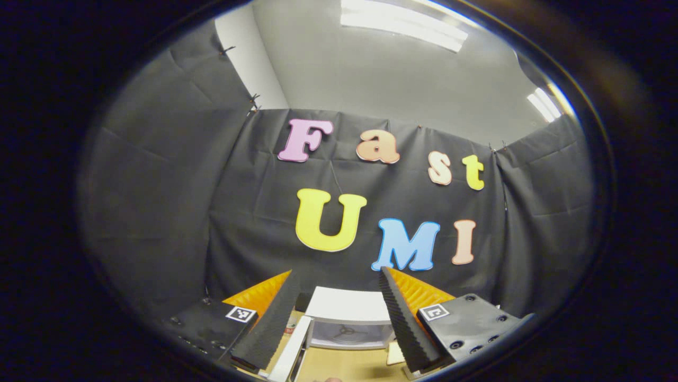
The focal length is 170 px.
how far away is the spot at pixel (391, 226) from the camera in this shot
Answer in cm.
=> 83.1 cm
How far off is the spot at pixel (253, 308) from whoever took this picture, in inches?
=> 2.9 in
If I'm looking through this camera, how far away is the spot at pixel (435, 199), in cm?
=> 88.2 cm
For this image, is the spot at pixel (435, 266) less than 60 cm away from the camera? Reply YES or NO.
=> NO
